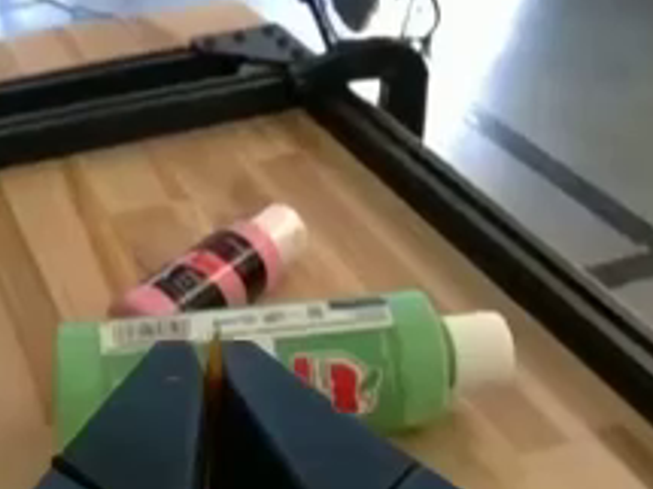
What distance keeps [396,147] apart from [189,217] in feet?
0.381

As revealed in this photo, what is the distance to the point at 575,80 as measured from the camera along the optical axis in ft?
8.517

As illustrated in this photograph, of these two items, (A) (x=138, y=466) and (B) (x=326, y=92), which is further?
(B) (x=326, y=92)

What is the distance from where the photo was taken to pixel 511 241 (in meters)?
0.458

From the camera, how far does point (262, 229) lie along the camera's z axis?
43.0 cm

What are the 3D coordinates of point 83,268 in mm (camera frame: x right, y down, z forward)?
(-112, 11, 445)

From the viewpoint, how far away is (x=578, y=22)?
2.895 m

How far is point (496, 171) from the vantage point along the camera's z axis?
2.209 m

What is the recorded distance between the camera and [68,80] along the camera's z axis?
0.565 m

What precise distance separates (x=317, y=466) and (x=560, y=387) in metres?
0.340

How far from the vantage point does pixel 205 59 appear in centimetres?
59.7

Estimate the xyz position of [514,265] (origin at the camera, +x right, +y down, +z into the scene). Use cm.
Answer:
(7.8, 0.9, 44.7)

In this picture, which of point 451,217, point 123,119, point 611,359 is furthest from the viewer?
point 123,119

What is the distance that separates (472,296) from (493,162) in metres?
1.830

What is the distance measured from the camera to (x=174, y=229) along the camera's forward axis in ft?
1.569

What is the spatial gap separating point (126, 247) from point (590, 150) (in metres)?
1.966

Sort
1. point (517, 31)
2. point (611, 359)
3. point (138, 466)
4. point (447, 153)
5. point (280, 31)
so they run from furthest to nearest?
point (517, 31) → point (447, 153) → point (280, 31) → point (611, 359) → point (138, 466)

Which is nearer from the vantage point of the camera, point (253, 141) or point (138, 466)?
point (138, 466)

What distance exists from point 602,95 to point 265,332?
91.58 inches

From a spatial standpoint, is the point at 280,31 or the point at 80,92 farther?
the point at 280,31

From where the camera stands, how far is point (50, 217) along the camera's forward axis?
479 mm

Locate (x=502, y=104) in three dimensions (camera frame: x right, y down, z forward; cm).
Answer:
(40.4, -33.4, 247.1)

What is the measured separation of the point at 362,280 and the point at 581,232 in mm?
1650
